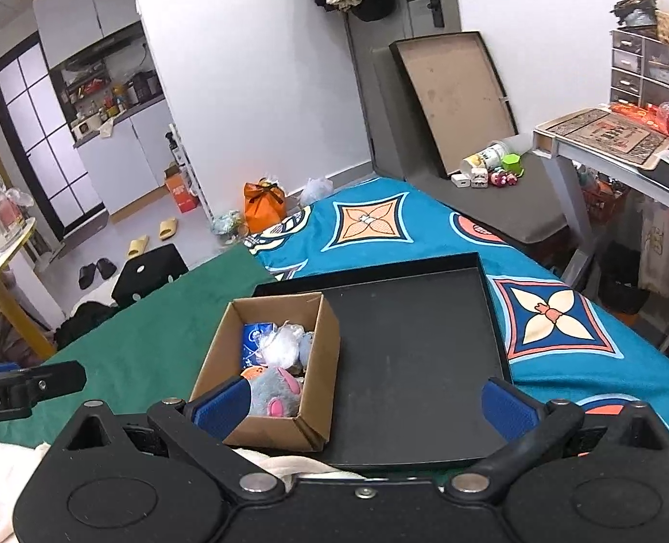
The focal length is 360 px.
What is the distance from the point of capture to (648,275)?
21.47 inches

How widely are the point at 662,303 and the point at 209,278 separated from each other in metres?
1.017

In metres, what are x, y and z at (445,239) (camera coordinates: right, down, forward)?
(0.197, -0.058, 0.622)

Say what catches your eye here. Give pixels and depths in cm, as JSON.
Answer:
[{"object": "desk", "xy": [646, 177], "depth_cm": 29.9}, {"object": "box", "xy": [326, 355], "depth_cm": 42.3}]

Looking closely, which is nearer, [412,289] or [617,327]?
[617,327]

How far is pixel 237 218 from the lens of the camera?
4.976 ft

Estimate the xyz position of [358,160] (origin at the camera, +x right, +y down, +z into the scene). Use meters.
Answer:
(0.118, -0.577, 1.807)

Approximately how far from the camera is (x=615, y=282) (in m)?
0.640

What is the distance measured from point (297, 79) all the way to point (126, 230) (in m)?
1.547

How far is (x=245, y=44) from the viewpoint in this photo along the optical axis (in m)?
1.280

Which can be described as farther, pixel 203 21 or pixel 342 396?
pixel 203 21

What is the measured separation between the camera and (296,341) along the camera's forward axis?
1.517ft

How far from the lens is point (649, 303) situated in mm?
601

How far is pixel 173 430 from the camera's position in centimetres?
7.2

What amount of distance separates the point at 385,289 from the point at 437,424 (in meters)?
0.244

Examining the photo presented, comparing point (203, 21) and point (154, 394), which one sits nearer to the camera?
point (154, 394)

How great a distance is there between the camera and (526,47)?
2.382 ft

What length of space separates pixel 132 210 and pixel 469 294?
8.494 feet
